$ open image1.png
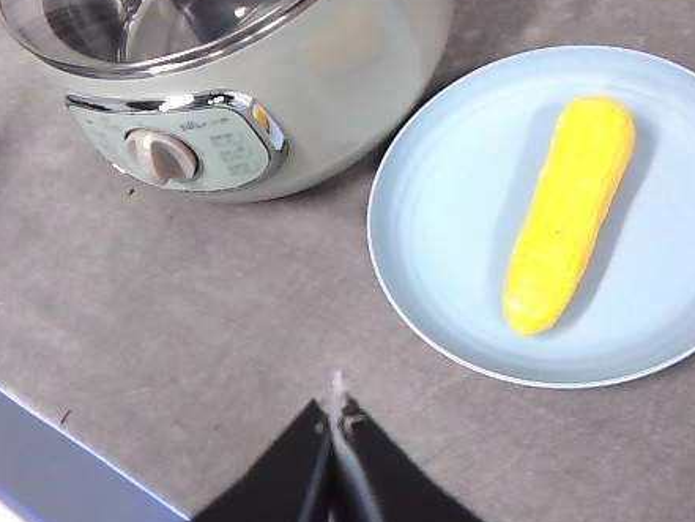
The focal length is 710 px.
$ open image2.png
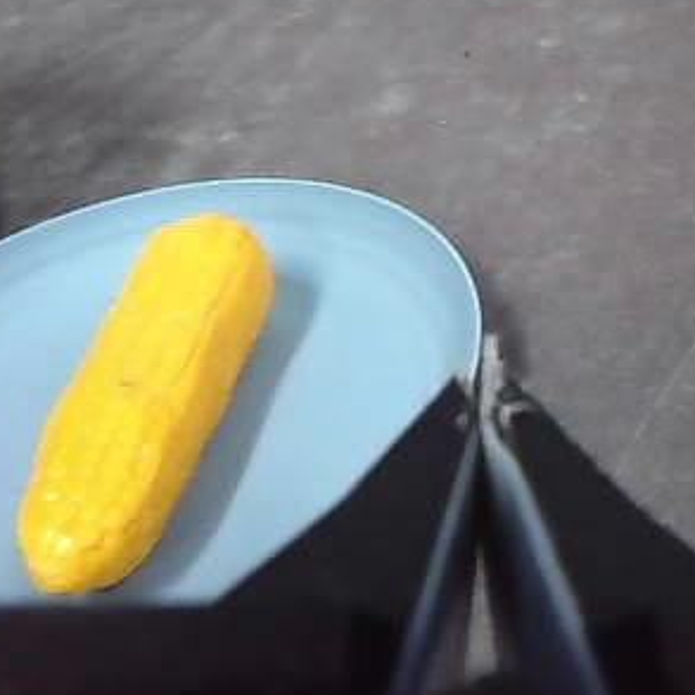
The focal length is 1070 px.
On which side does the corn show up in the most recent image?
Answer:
left
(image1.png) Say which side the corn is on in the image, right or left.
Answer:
right
